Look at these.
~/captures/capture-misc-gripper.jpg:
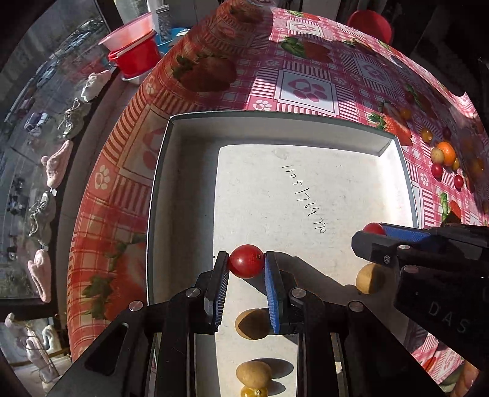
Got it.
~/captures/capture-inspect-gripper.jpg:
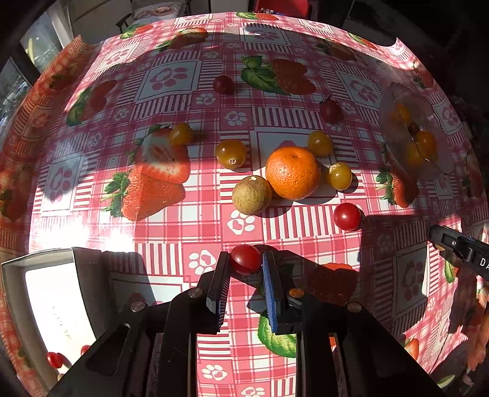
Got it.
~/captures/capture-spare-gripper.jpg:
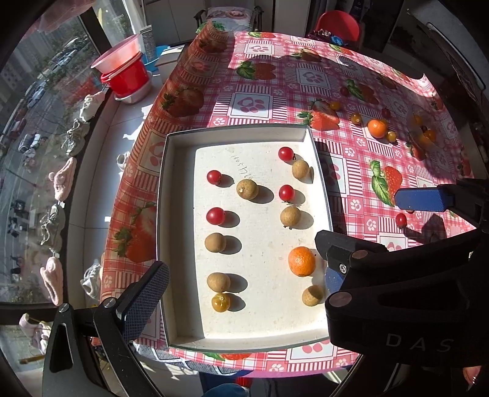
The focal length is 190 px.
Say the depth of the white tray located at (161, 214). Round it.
0.22 m
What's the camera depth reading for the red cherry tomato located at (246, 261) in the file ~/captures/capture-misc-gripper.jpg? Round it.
0.11 m
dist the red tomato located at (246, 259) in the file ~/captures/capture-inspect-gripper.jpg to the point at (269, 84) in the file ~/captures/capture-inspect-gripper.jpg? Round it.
0.18 m
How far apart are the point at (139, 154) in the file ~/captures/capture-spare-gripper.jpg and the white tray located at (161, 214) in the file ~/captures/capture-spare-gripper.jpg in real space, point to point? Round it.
0.10 m
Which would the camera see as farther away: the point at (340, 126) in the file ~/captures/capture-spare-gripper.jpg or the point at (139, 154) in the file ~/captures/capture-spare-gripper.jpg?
the point at (340, 126) in the file ~/captures/capture-spare-gripper.jpg
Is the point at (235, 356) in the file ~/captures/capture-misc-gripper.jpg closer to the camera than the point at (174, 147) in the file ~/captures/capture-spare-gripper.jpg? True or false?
true
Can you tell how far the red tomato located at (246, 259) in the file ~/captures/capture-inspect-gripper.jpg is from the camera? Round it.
0.11 m
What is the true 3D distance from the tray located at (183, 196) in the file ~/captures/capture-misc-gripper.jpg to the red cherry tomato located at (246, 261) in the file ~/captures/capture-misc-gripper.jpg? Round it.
0.08 m
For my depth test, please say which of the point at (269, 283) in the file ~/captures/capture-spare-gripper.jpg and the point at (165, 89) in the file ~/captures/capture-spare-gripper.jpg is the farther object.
the point at (165, 89) in the file ~/captures/capture-spare-gripper.jpg
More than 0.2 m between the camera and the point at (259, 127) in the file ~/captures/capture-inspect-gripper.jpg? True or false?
false
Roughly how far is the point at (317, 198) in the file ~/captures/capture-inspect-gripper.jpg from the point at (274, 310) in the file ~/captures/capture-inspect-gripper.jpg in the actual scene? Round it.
0.10 m
